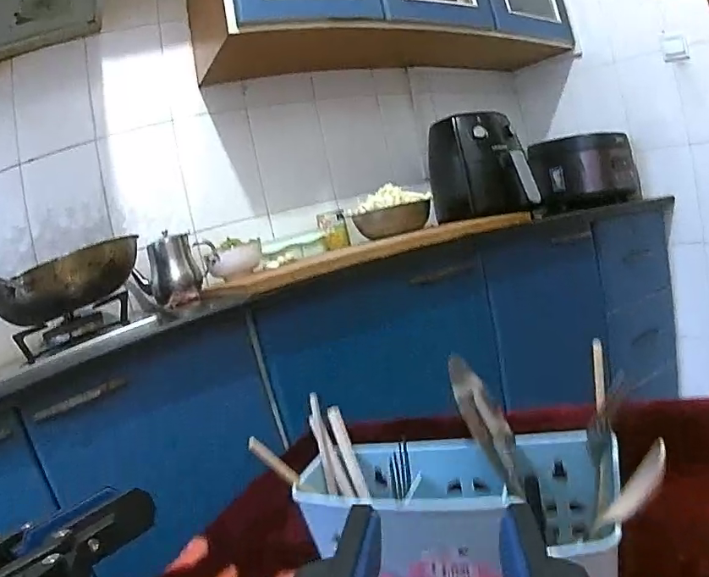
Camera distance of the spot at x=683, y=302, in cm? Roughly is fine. approximately 136 cm
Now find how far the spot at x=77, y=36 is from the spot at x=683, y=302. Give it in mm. approximately 1855 mm
